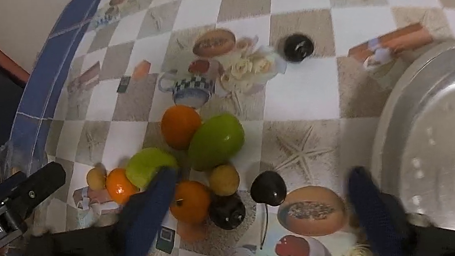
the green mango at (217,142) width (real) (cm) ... 5.1
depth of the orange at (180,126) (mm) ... 206
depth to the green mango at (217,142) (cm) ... 19.1
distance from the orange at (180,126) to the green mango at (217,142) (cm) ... 3.9
